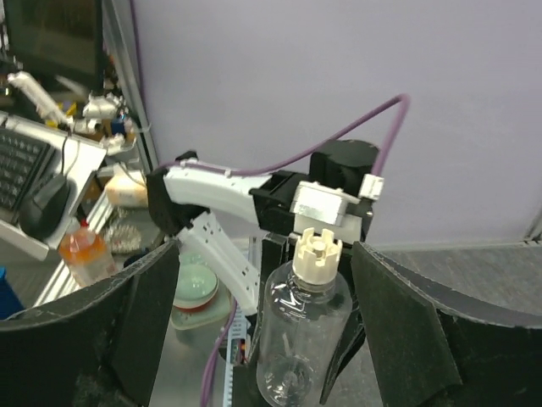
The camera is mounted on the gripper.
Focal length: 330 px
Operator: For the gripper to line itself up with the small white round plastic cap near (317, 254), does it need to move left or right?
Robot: right
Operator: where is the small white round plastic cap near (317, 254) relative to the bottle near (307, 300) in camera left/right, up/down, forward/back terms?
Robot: right 0.6 cm, then up 3.2 cm, then back 0.4 cm
